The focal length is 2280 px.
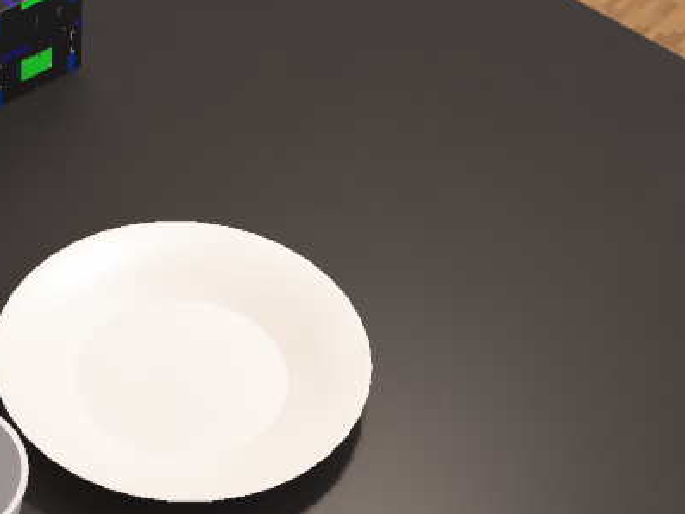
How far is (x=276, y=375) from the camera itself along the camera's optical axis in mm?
1179

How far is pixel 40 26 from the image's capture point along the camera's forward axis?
1.288 metres

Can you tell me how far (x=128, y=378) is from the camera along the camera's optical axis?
116.7cm

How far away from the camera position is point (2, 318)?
3.820ft

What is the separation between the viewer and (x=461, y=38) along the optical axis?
1392 mm

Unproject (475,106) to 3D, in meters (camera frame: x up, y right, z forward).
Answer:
(0.090, 0.079, 1.350)

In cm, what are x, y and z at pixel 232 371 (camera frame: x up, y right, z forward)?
(-5.9, -5.7, 117.8)

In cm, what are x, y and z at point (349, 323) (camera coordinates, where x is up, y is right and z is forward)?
(-3.5, 0.4, 118.8)

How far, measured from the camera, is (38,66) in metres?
1.308

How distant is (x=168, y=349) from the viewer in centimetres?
118.4

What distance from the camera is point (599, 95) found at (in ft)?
4.489

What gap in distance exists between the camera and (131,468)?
3.664 ft
